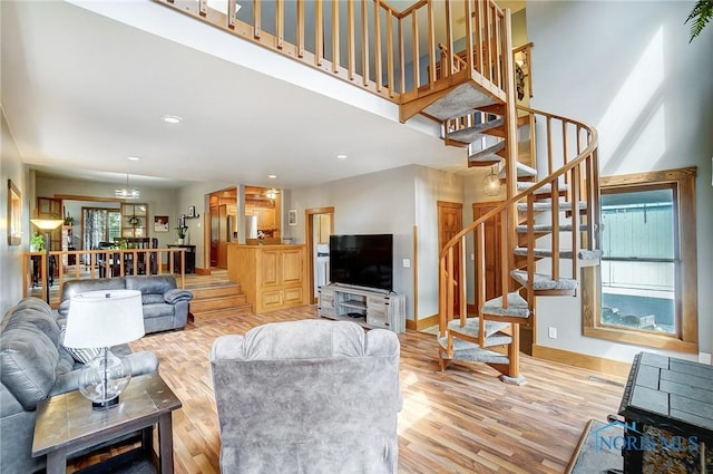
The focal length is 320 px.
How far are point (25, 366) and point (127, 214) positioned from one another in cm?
993

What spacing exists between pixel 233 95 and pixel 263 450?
98.4 inches

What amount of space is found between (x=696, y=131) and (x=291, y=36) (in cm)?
542

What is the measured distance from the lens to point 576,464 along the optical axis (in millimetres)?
2049

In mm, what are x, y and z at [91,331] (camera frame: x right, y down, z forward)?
(-1314, 470, 1596)

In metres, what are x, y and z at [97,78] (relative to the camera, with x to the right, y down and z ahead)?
(-1.87, -1.14, 2.32)

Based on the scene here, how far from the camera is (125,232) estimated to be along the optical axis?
10.1 metres

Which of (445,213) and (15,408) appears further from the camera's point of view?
(445,213)

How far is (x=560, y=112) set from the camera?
3.74 m

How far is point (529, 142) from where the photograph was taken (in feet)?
13.0

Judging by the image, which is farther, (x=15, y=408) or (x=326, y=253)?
(x=326, y=253)

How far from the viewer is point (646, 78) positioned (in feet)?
10.6

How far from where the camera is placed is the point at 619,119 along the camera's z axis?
3.36 metres

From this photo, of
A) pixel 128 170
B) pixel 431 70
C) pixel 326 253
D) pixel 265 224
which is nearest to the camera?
pixel 431 70

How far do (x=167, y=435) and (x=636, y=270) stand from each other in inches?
170

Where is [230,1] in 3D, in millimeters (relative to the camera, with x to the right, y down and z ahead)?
(-842, -1566, 2141)

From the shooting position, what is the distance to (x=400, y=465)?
2.05 metres

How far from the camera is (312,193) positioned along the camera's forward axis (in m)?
6.98

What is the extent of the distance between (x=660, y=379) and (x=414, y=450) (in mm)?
1519

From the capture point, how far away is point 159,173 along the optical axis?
5707mm

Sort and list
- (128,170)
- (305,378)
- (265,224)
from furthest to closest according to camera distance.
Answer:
(265,224) > (128,170) > (305,378)

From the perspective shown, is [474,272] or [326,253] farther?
[326,253]

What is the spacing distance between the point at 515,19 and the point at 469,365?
512 centimetres
